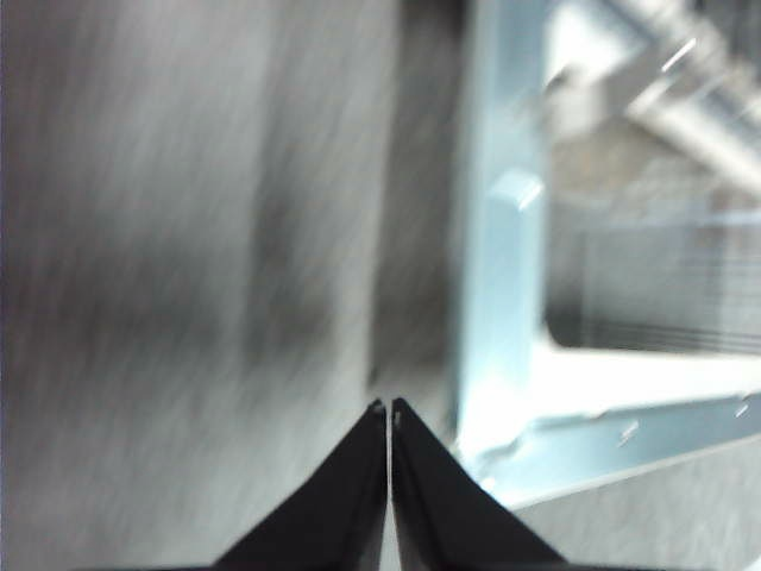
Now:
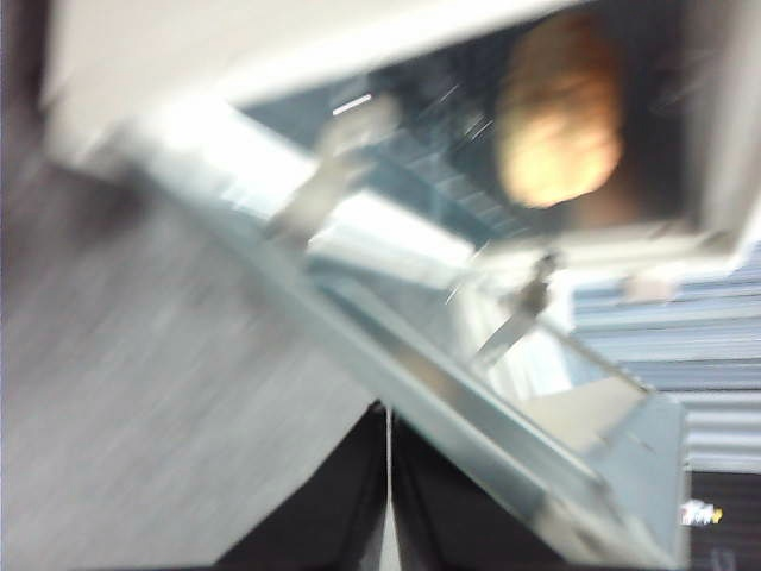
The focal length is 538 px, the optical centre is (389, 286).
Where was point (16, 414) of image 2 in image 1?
[379, 198]
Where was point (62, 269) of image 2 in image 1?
[418, 69]
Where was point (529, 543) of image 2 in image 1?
on the gripper
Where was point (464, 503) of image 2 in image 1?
on the gripper
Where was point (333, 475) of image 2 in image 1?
on the gripper
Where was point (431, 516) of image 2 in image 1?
on the gripper
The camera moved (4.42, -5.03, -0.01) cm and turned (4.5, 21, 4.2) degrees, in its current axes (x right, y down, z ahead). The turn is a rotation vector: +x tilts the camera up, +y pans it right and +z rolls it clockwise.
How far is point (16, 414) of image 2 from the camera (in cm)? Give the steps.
In image 1: (379, 198)
Lens distortion: small
Without the rotation = (379, 198) rotated by (-4.5, -21, -4.2) degrees = (167, 245)
Disparity in y = 245 − 414 = -169 px
Pixels from centre = 245 − 286 = -41 px
Depth = (focal length × move down − pixels from centre × move ahead) / disparity = (538 × (-5.03) − (-41) × (-0.01)) / (-169) = (-2706.14 − 0.41) / (-169) = -2706.55 / (-169) = 16.0 cm
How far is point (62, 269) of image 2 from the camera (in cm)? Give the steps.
In image 1: (418, 69)
Lens distortion: small
Without the rotation = (418, 69) rotated by (-4.5, -21, -4.2) degrees = (202, 113)
Disparity in y = 113 − 269 = -156 px
Pixels from centre = 113 − 286 = -173 px
Depth = (focal length × move down − pixels from centre × move ahead) / disparity = (538 × (-5.03) − (-173) × (-0.01)) / (-156) = (-2706.14 − 1.73) / (-156) = -2707.87 / (-156) = 17.4 cm
